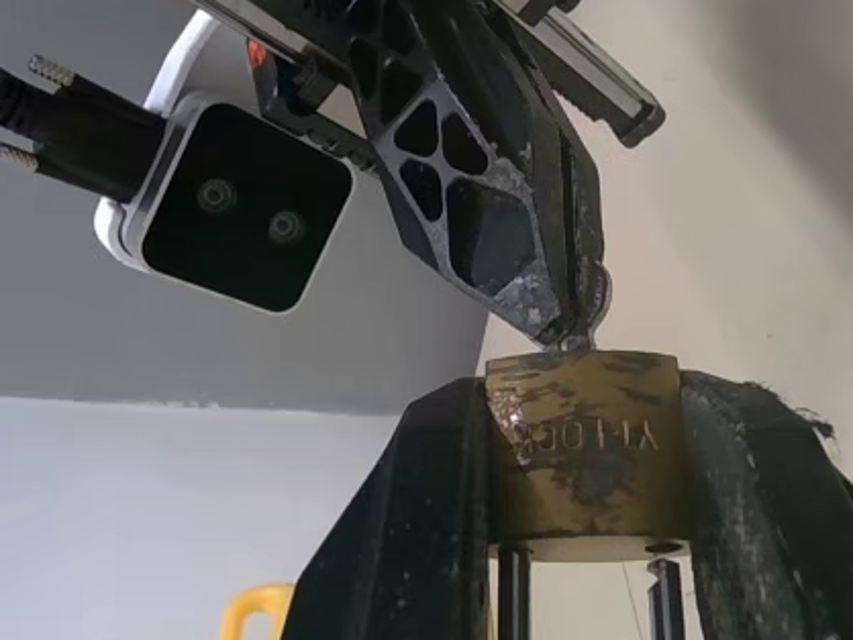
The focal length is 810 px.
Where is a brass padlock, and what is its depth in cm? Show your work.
Position in the image: (588, 488)
Edge pixels: (496, 458), (684, 453)
Size in the image = √((684 - 496)² + (458 - 453)²) = 188 px
True size ≈ 2.1 cm
Distance = focal length × true size / size in the image = 810 × 2.1 / 188 = 9.0 cm
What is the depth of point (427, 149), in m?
0.123
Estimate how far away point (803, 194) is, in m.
0.254
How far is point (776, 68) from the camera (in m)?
0.275
